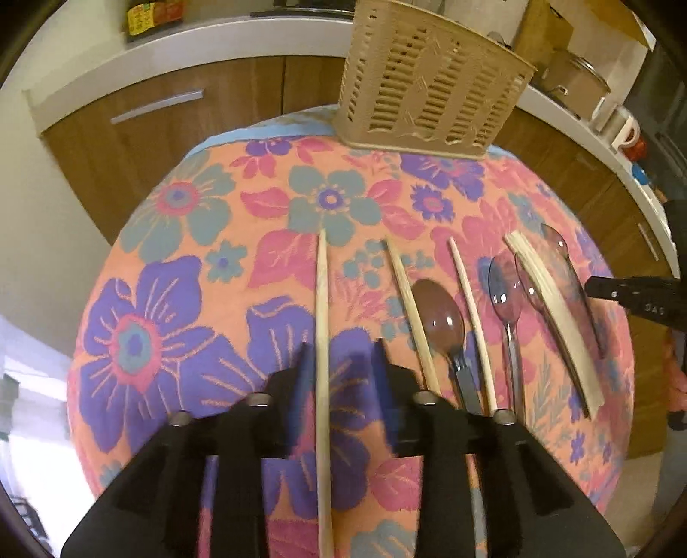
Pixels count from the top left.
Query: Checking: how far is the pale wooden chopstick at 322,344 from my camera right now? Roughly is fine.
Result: The camera is 0.13 meters from the pale wooden chopstick at 322,344.
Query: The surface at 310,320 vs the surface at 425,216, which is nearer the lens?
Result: The surface at 310,320, I think.
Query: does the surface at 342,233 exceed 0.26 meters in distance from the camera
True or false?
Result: False.
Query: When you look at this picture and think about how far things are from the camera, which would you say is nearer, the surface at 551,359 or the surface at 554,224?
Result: The nearer one is the surface at 551,359.
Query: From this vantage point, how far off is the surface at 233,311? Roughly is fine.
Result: I'd say 0.14 meters.
